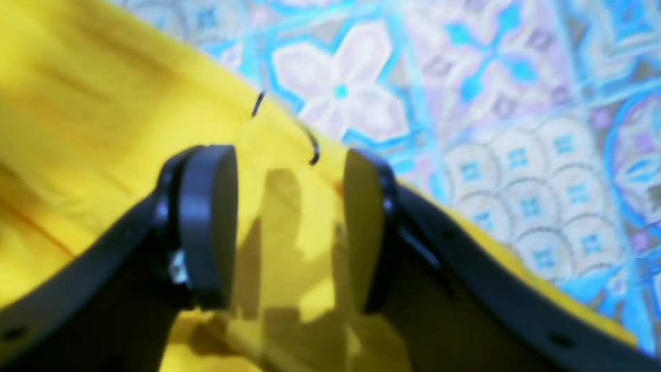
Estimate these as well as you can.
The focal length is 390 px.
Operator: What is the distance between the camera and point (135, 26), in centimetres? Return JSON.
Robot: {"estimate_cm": 19.0}
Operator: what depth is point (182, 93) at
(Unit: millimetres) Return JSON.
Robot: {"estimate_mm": 194}
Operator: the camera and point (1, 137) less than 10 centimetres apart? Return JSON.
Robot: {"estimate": false}
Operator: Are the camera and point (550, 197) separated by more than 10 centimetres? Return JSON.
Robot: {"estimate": true}
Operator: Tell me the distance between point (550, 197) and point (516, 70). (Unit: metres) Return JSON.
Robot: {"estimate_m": 0.074}
